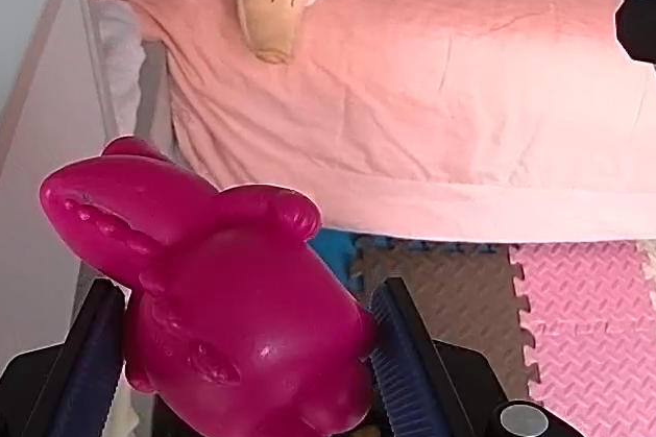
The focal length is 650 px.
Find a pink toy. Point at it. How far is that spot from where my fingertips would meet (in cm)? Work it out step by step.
Where the fingertips would meet: pixel (251, 321), depth ≈ 13.1 cm
Pink toy: pixel (245, 329), depth ≈ 9.5 cm
Ahead = object depth − fingertip depth = 9.5 − 13.1 = -3.6 cm
Right of the fingertips ≈ -0.1 cm
Down from the fingertips ≈ -0.8 cm
Straight-line distance = √(ahead² + right² + down²) = √((-3.6)² + (-0.1)² + (-0.8)²) = 3.7 cm
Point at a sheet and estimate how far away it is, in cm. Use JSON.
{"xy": [459, 94], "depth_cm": 81.7}
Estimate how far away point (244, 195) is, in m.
0.111
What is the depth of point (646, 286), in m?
1.027
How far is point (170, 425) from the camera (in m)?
0.695
